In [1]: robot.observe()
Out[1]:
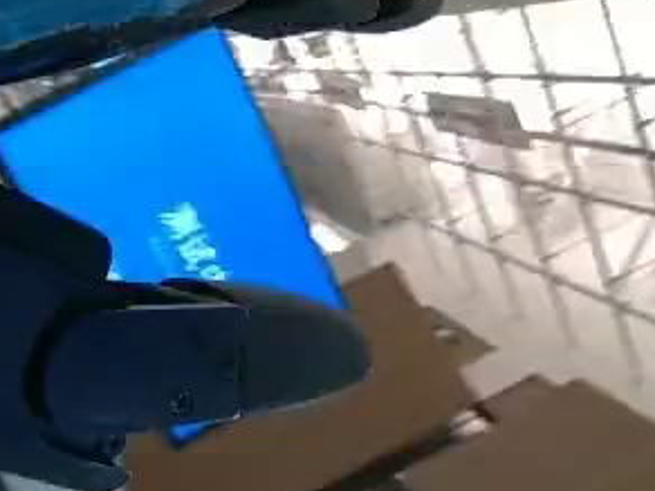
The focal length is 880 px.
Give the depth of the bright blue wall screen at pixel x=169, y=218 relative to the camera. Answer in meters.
1.22 m.

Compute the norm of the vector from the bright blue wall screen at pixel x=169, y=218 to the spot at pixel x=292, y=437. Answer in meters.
2.33 m.

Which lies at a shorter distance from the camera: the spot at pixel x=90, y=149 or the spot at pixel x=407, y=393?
The spot at pixel x=90, y=149.

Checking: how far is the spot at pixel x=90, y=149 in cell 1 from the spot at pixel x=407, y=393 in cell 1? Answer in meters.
2.72 m.

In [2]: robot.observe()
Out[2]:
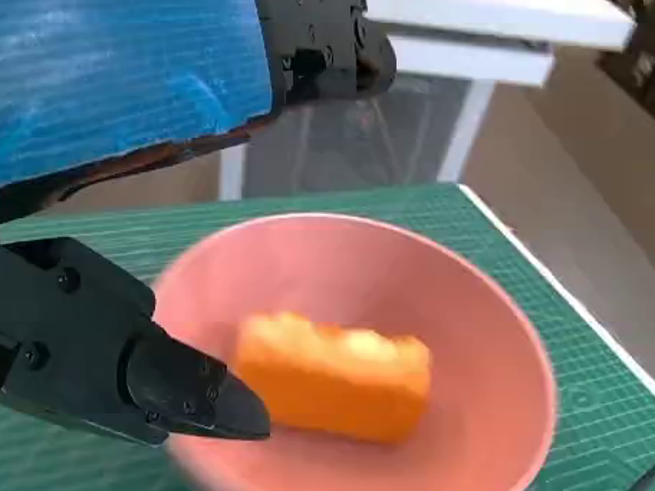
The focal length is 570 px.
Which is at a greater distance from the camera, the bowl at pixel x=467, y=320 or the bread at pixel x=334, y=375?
The bowl.

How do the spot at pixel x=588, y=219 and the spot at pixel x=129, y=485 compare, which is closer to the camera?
The spot at pixel x=129, y=485.

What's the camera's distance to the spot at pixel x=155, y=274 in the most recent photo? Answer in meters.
0.42 m.

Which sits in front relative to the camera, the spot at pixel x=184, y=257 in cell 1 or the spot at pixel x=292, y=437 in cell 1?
The spot at pixel x=184, y=257 in cell 1.

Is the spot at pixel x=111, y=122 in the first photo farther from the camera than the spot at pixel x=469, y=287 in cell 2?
Yes.

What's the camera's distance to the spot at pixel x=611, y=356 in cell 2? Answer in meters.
0.44 m.

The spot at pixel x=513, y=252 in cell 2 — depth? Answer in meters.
0.53 m.

